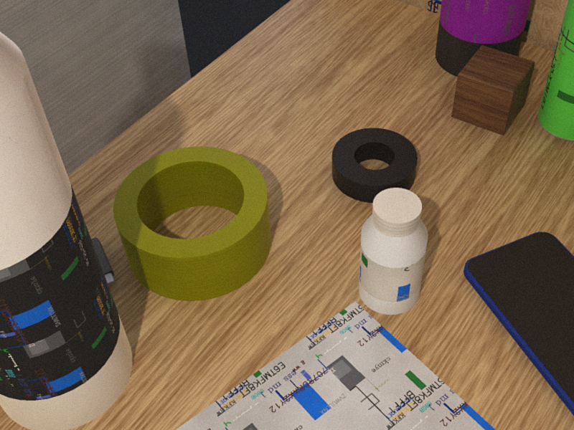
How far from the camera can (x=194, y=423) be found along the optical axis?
45.3 centimetres

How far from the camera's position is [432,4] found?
0.76 m

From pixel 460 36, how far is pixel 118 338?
1.302 feet

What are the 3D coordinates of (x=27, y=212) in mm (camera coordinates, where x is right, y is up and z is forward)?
(-118, 1, 333)

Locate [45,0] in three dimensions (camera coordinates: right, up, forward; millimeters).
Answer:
(-270, 240, 820)

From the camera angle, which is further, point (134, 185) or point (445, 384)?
point (134, 185)

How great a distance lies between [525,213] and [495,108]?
0.321 feet

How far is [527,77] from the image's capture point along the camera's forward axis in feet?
1.99

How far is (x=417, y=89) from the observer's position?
0.67 m

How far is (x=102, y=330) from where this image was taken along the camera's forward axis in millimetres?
424

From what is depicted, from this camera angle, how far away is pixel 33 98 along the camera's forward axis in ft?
1.06

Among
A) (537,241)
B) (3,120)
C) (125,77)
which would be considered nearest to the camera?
(3,120)

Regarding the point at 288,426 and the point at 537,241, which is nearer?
the point at 288,426

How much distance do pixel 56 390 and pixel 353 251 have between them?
0.23 meters

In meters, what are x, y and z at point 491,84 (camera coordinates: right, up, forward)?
(0.165, 0.105, 0.591)

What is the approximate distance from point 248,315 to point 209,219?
97 millimetres

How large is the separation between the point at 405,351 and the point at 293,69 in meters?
0.32

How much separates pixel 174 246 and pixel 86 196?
0.14 m

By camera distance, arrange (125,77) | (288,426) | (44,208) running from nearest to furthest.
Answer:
(44,208) < (288,426) < (125,77)

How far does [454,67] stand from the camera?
26.42 inches

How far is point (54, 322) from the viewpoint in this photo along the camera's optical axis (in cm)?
38.4

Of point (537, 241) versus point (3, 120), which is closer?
point (3, 120)

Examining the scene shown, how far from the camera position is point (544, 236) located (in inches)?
20.95
